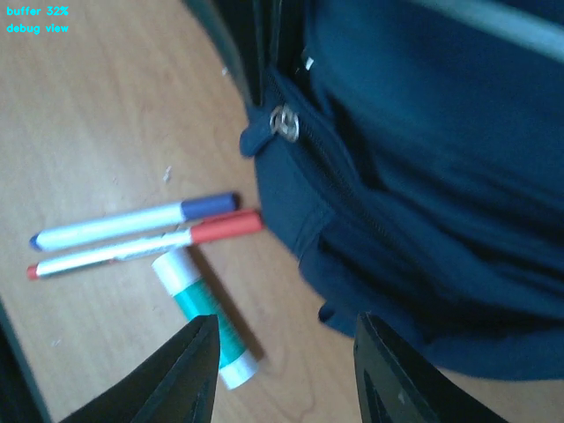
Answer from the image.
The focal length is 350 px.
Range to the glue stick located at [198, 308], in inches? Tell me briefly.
7.4 inches from the camera.
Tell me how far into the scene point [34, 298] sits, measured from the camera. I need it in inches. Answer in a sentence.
I'd say 8.2 inches.
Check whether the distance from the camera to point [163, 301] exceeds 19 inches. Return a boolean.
False
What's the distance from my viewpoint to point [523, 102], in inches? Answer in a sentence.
It's 4.8 inches away.
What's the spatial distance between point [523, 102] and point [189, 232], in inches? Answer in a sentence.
It comes to 6.6 inches.
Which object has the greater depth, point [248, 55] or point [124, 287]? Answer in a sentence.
Point [124, 287] lies farther out.
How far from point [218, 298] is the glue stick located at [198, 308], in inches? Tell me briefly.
0.8 inches
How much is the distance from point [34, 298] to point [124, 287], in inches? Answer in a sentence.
That's roughly 2.2 inches.
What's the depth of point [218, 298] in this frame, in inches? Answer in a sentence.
I'd say 8.1 inches.
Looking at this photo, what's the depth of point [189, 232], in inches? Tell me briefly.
Somewhere near 7.9 inches.
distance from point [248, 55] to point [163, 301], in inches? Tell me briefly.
Around 5.9 inches.
